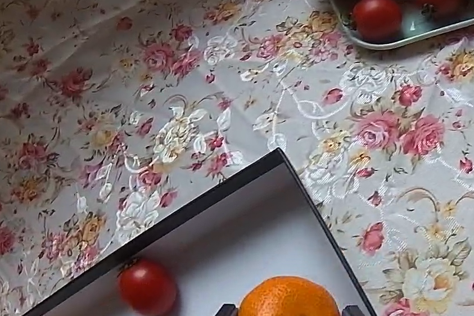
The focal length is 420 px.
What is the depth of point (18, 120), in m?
0.31
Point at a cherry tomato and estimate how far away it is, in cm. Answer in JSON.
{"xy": [148, 289], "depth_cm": 23.3}
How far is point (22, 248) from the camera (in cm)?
32.9
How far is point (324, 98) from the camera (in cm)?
27.6
